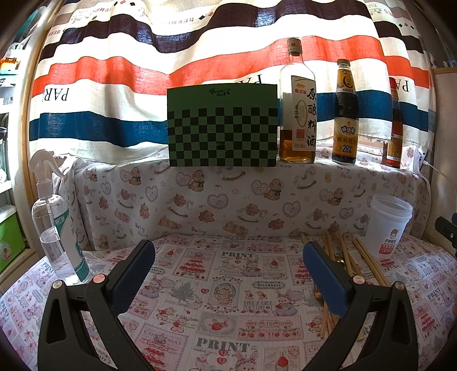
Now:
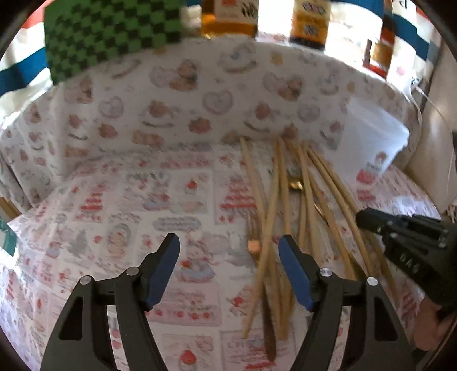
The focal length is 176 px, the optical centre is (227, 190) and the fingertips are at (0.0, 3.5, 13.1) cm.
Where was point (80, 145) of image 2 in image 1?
[176, 220]
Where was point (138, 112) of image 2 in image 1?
[238, 209]
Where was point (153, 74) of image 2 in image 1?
[253, 185]
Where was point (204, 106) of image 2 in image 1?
[283, 211]
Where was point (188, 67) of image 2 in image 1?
[277, 184]
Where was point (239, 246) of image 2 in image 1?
[310, 296]
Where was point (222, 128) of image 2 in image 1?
[290, 227]
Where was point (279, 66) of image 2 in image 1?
[329, 182]
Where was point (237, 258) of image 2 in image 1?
[309, 302]
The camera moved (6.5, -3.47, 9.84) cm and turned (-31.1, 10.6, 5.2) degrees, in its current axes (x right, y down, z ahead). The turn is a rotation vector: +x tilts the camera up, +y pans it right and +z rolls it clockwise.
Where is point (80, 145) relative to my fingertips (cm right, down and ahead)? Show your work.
Same point in image 1: (176, 220)
Lens distortion: too large to triangulate
Depth ≈ 19.0 cm
Right of the camera ≈ -22.3 cm
Down from the camera ≈ -6.8 cm
Offset = (right, down, depth) - fingertips = (-22.3, -6.8, 19.0) - (0.0, 3.5, 13.1) = (-22.3, -10.3, 5.9) cm
Between the fingers? no
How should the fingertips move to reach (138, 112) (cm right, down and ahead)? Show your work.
Same point in image 1: (238, 209)
Lens distortion: too large to triangulate
Depth ≈ 18.0 cm
Right of the camera ≈ -10.8 cm
Down from the camera ≈ -9.6 cm
Offset = (right, down, depth) - fingertips = (-10.8, -9.6, 18.0) - (0.0, 3.5, 13.1) = (-10.8, -13.1, 4.9) cm
Between the fingers? no
